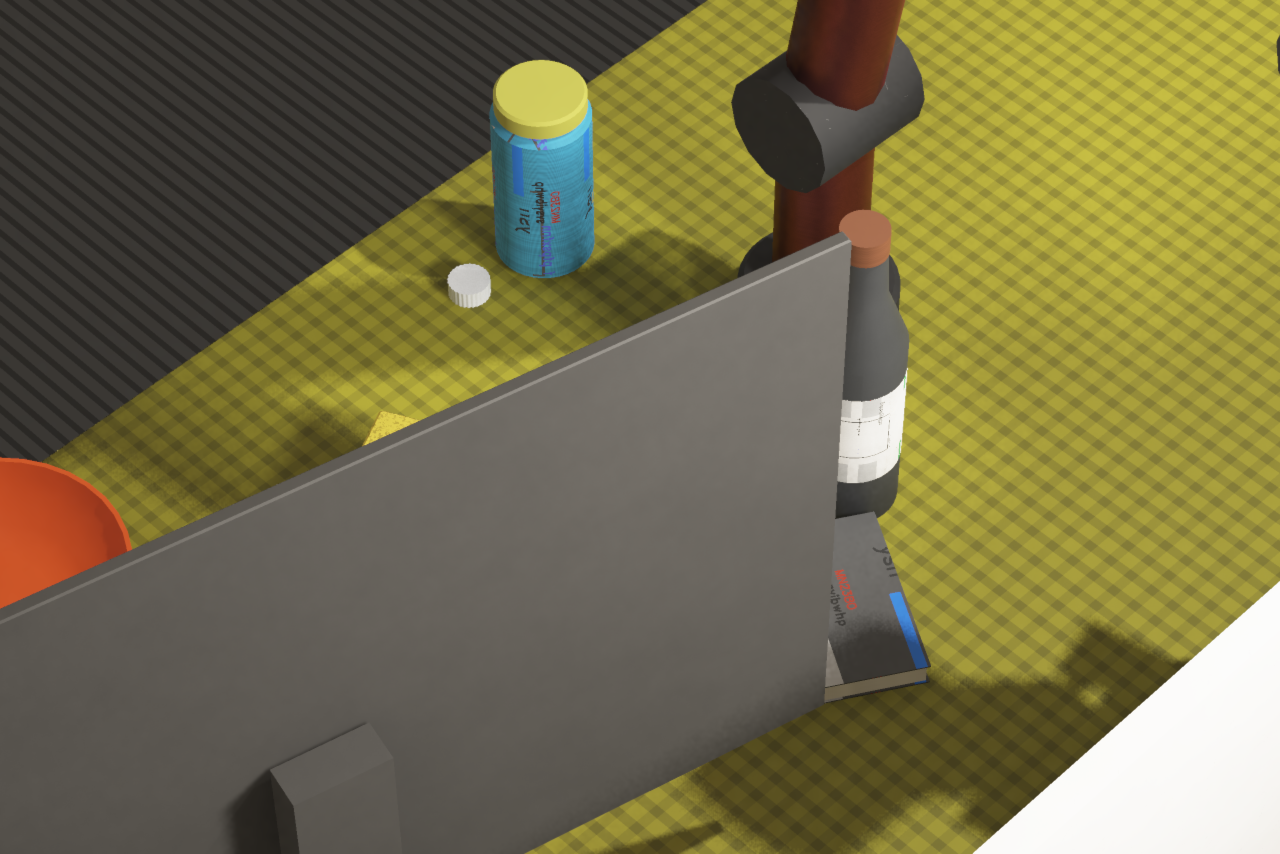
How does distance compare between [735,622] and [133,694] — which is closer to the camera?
[133,694]

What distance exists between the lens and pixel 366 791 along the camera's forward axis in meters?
1.805

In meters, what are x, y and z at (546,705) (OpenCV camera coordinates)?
(-0.048, 0.143, 1.890)

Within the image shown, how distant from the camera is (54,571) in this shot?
2225 mm

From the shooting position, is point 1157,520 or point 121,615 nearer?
point 121,615

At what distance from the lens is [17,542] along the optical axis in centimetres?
223.9

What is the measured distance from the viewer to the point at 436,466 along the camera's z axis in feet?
5.584

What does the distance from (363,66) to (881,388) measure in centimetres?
178.2

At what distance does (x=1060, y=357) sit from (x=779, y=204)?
0.707ft

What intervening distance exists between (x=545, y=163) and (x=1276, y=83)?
53.7 centimetres

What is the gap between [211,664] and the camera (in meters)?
1.712

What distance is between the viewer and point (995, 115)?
8.146ft

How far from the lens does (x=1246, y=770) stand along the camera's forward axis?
6.428ft

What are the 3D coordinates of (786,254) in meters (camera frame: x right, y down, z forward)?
(0.091, -0.108, 2.294)

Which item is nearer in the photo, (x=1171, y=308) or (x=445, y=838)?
(x=445, y=838)

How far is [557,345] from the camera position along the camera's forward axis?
7.705 feet

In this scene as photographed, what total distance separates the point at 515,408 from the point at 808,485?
232mm
